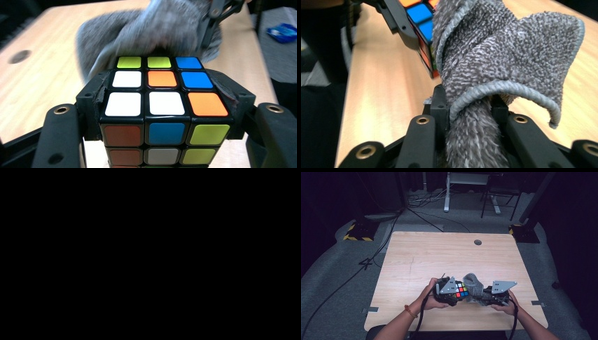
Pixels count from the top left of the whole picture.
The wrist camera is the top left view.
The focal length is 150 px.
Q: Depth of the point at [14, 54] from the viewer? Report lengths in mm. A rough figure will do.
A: 384mm.
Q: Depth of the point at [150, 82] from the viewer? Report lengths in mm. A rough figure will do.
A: 84mm.
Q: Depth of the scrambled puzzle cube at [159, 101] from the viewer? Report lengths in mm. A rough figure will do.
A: 73mm.
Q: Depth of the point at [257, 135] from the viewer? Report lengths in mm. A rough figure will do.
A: 68mm.
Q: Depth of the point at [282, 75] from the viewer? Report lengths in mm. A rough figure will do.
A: 942mm.
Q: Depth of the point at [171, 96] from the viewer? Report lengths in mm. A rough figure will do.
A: 75mm.
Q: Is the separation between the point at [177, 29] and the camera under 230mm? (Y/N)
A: Y.
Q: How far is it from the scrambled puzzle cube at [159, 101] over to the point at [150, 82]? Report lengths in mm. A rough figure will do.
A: 15mm.
